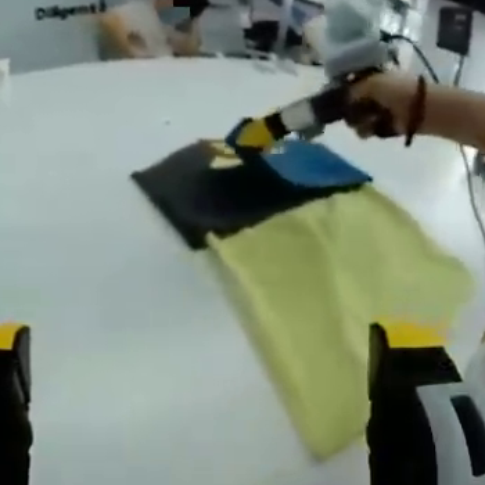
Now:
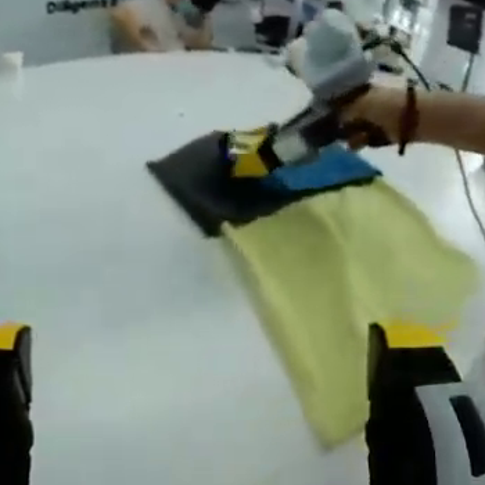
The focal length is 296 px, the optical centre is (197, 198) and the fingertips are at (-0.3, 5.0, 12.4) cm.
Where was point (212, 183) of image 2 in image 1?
[198, 193]
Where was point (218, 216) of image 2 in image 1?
[203, 227]
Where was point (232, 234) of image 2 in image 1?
[217, 246]
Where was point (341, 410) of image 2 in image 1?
[329, 421]
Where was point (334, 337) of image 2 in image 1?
[322, 347]
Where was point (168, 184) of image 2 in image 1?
[153, 195]
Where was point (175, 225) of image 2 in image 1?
[160, 236]
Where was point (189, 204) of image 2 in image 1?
[174, 215]
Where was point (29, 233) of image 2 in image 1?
[17, 242]
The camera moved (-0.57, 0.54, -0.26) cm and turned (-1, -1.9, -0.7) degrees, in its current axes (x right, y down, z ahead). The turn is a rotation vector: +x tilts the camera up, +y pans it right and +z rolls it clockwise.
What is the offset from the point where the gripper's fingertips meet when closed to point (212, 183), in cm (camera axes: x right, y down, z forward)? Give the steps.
In image 1: (198, 193)
Lens distortion: small
Corrected for the turn = (198, 193) rotated by (1, 1.9, 0.7) degrees = (208, 188)
Disparity in y = 188 - 183 = 5 px, too small to triangulate
Estimated depth ≈ 37.5 cm
Right of the camera = (x - centre x) · depth / focal length = (212 - 197) · 37.5 / 296 = 1.9 cm
Down from the camera = (y - centre y) · depth / focal length = (183 - 198) · 37.5 / 296 = -1.9 cm
From the fingertips = (right, down, depth) - fingertips = (1.9, -1.9, 37.5) - (-0.3, 5.0, 12.4) = (2.2, -6.9, 25.1) cm
If I closed now, would that point be between the fingertips? no
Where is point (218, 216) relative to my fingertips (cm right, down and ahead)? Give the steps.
In image 1: (203, 227)
Lens distortion: small
Corrected for the turn = (203, 227) rotated by (1, 1.9, 0.7) degrees = (212, 222)
Disparity in x = 212 - 218 = -6 px, too small to triangulate
Estimated depth ≈ 31.7 cm
Right of the camera = (x - centre x) · depth / focal length = (218 - 197) · 31.7 / 296 = 2.2 cm
Down from the camera = (y - centre y) · depth / focal length = (216 - 198) · 31.7 / 296 = 1.9 cm
From the fingertips = (right, down, depth) - fingertips = (2.2, 1.9, 31.7) - (-0.3, 5.0, 12.4) = (2.5, -3.1, 19.3) cm
If I closed now, would that point be between the fingertips? no
